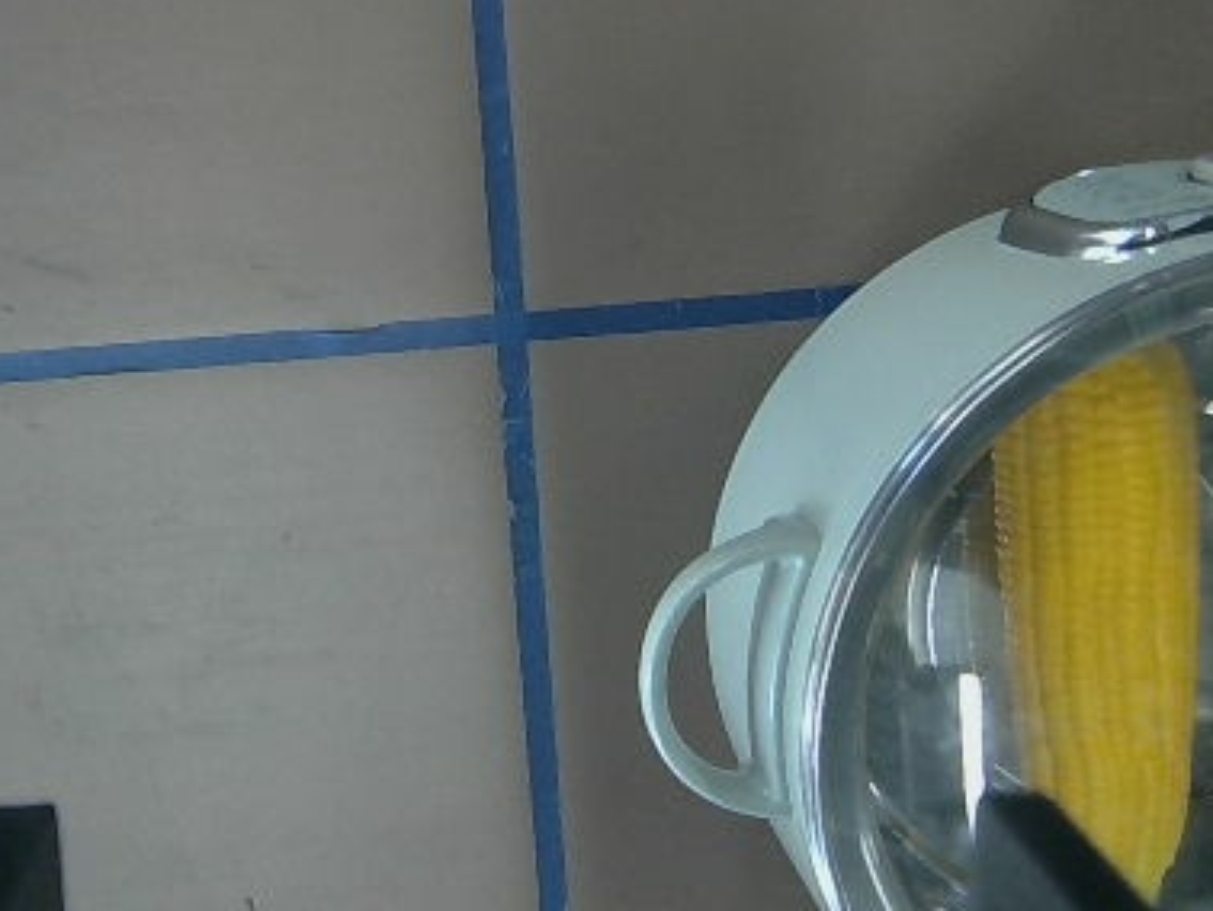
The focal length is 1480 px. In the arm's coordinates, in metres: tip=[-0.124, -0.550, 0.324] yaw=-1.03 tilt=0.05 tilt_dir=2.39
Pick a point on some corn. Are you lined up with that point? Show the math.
Corn: at (1095, 469)
Where the gripper would land: (474, 358)
Error right in the picture ≈ 0.159 m
Error up in the picture ≈ -0.015 m
Picture right, in the arm's axes = (cos(yaw), sin(yaw)) = (cos(-1.03), sin(-1.03)) = (0.515, -0.857)
Picture up, in the arm's axes = (-sin(yaw), cos(yaw)) = (0.857, 0.515)
Move = error right × picture right + error up × picture up = 0.159 × (0.515, -0.857) + (-0.015) × (0.857, 0.515) = (0.069, -0.144) m
Goal = tip + move = (-0.124, -0.550) + (0.069, -0.144) = (-0.055, -0.694) m
Length of the move = √(0.069² + (-0.144)²) = 0.160 m
Lined up (within 0.02 m)? 0.160 ≥ 0.02, so no
